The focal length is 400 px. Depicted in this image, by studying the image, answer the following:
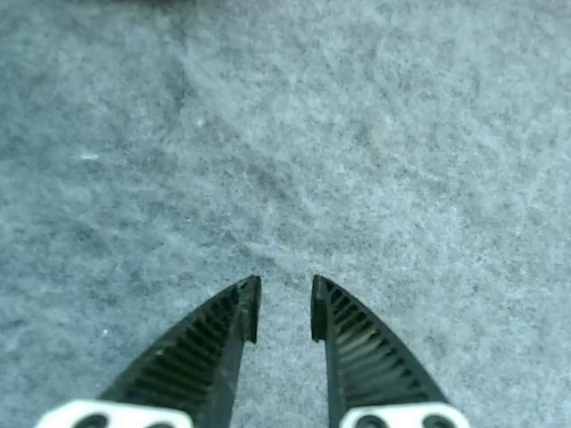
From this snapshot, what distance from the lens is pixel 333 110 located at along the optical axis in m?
0.16

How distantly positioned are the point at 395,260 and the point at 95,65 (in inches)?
4.99

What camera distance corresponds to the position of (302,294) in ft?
0.47

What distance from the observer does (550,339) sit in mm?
171

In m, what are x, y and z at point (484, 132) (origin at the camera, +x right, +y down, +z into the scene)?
(0.083, -0.036, 0.179)

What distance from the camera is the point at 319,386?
5.53 inches

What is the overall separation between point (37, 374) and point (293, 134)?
0.11 m

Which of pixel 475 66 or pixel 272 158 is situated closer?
pixel 272 158

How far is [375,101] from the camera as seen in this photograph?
164mm

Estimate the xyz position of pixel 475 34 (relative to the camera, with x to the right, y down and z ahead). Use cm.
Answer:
(8.3, -8.3, 18.6)

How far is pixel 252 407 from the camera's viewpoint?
13.3 cm

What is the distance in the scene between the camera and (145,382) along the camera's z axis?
8.0 cm

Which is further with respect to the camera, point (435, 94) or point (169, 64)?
point (435, 94)

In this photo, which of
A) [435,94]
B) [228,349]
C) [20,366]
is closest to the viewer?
[228,349]

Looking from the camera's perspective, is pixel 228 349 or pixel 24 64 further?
pixel 24 64

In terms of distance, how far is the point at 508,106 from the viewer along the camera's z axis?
185 mm

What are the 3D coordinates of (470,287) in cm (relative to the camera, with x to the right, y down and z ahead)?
(7.1, 3.0, 16.4)

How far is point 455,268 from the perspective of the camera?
0.535 feet

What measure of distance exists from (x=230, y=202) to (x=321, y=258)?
3.9 cm

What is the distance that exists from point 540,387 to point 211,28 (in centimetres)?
19.2

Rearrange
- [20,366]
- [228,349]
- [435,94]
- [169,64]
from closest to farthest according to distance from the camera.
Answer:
[228,349] → [20,366] → [169,64] → [435,94]

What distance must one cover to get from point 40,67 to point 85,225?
0.05 m

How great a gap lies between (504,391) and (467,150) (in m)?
0.10
